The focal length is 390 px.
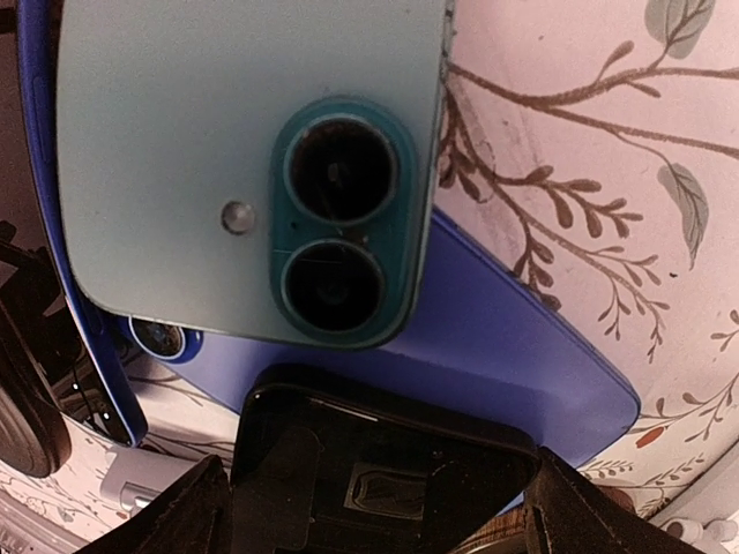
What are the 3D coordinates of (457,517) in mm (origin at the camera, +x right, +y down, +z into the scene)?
(24, 68, 94)

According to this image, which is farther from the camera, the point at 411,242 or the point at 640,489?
the point at 640,489

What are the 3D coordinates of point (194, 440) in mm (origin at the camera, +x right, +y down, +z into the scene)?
(-58, 54, 113)

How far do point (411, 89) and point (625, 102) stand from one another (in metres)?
0.045

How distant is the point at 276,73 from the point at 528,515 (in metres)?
0.118

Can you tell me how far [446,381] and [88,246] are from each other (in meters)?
0.080

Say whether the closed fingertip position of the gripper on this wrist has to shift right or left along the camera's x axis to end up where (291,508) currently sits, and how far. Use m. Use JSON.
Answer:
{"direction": "left", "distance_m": 0.023}

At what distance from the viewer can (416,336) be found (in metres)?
0.079

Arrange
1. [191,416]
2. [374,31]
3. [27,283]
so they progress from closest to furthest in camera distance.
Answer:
[374,31], [27,283], [191,416]

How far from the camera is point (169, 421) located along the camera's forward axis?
11.0 cm

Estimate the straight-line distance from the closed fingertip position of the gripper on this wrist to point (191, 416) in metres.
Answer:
0.059

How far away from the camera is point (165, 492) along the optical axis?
70mm

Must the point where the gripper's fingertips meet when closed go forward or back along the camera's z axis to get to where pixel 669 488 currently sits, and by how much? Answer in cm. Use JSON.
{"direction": "forward", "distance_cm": 1.9}

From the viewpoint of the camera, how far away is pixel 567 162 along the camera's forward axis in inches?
2.64

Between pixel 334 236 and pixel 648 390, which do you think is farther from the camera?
pixel 648 390

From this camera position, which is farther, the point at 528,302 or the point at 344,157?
the point at 528,302

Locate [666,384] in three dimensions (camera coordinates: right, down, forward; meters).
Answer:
(0.086, 0.032, 0.089)

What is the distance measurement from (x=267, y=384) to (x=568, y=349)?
6.5 cm

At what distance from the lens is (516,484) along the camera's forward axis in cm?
8.6

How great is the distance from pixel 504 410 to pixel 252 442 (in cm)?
6.0

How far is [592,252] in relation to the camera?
0.074 m

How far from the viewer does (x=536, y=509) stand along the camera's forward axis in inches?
3.31

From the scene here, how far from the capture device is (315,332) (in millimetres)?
63

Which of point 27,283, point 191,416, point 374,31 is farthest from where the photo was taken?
point 191,416

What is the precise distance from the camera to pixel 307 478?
0.089m

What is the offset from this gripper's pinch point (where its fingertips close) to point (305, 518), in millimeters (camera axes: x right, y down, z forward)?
(-20, 17, 3)

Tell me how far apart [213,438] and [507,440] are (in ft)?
0.287
